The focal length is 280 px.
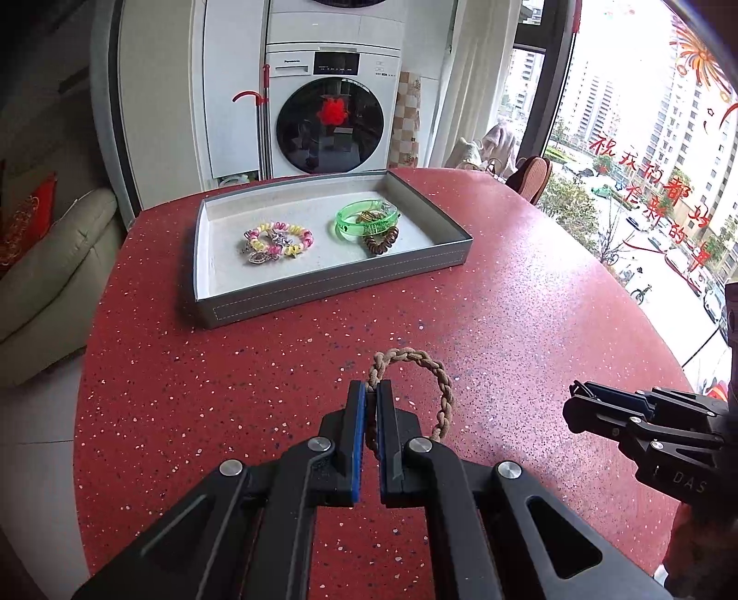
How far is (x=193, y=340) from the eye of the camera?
8.63 inches

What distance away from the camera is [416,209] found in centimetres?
38.5

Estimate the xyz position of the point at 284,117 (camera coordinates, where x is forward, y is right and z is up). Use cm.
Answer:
(95.9, -37.5, 84.4)

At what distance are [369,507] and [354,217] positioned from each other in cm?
33.2

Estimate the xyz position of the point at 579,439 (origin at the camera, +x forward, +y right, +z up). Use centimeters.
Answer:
(18.8, 18.7, -11.1)

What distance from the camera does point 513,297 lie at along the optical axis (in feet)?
0.987

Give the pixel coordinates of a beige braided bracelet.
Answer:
[418,383]

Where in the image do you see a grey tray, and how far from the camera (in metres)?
(332,289), 0.263 metres

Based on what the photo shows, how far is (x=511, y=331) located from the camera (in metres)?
0.265

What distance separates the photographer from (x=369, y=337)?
0.243 metres

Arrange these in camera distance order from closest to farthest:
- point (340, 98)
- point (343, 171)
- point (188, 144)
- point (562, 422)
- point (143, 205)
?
1. point (562, 422)
2. point (188, 144)
3. point (143, 205)
4. point (340, 98)
5. point (343, 171)

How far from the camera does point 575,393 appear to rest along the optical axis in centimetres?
15.0

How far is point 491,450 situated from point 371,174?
0.410 m

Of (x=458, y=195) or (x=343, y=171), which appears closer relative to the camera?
(x=458, y=195)

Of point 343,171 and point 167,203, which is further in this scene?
point 343,171

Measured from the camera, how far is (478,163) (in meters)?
0.860

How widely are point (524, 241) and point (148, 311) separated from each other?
519mm

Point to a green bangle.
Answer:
[367,221]

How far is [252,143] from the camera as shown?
102.3 centimetres

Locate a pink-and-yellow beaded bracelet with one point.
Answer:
[278, 236]

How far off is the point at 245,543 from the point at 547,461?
224mm

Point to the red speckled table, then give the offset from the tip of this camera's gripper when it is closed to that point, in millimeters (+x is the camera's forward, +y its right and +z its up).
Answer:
(531, 300), offset (170, 189, 53)
